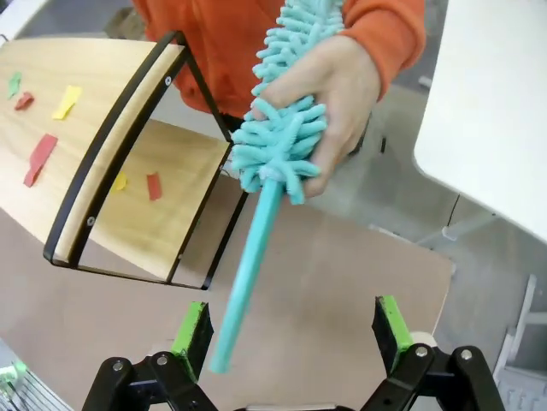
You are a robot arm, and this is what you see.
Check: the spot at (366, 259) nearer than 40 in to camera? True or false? True
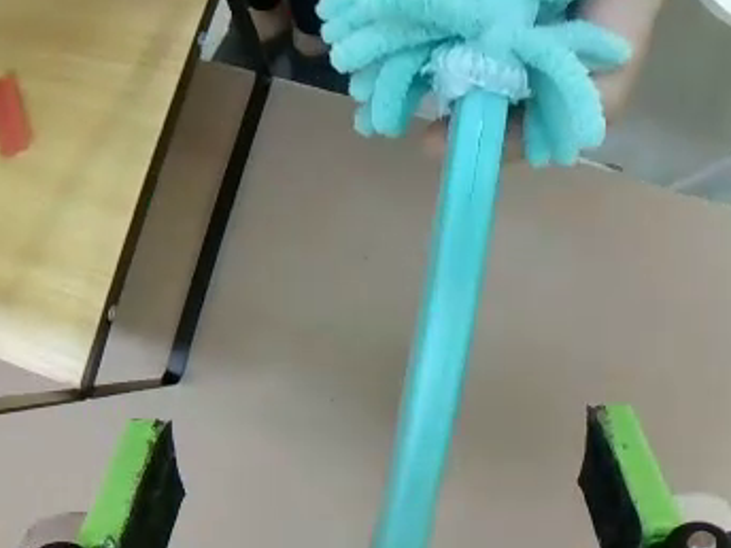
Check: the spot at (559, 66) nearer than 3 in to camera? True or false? False
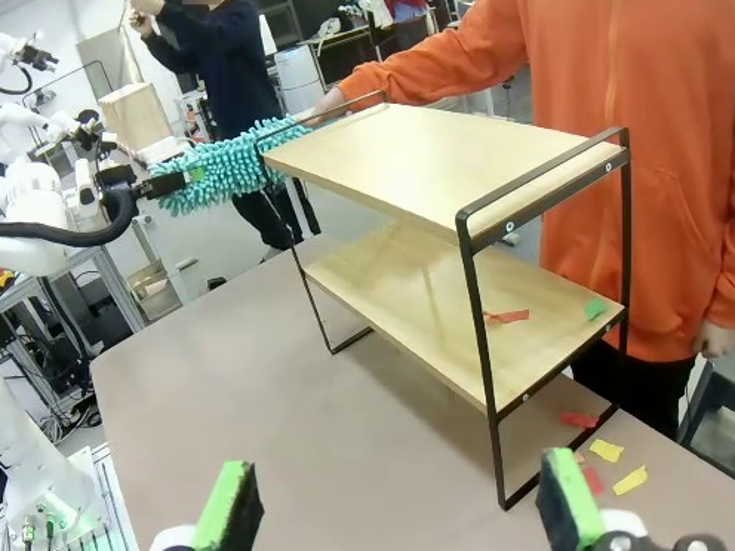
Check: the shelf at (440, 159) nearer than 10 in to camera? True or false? False
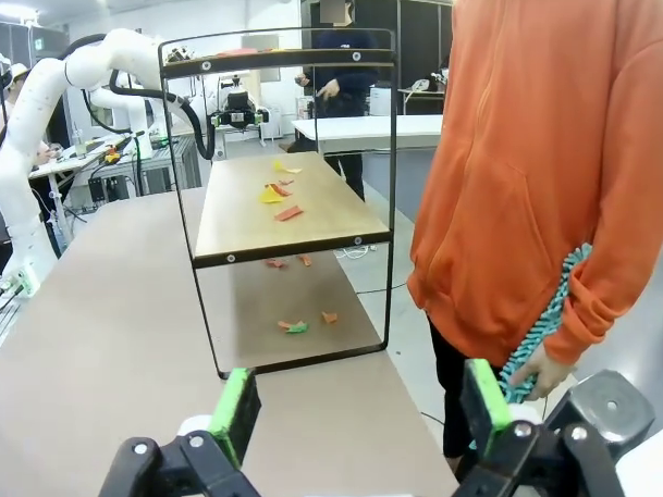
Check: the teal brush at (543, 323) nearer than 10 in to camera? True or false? False
